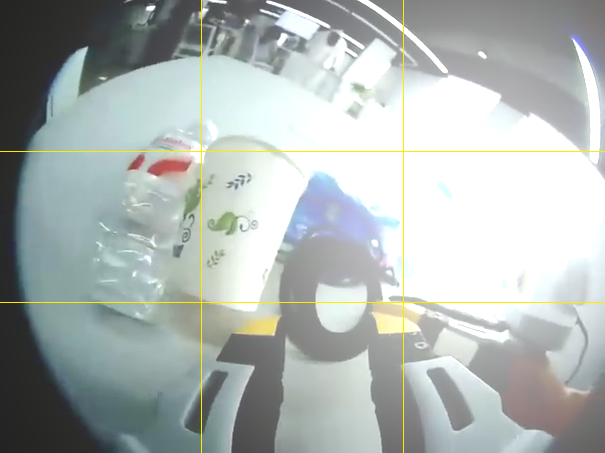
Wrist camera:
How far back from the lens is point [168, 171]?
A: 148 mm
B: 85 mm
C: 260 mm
B
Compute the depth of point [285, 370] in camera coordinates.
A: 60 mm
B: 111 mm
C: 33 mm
B
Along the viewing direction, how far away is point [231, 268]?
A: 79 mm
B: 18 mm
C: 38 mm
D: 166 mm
A
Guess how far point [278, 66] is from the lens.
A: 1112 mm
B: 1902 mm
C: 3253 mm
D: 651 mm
B
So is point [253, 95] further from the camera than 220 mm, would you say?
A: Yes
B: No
A
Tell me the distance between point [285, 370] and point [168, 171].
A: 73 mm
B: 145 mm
B
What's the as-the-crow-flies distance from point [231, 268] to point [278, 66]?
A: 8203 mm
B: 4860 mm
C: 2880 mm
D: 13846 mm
C
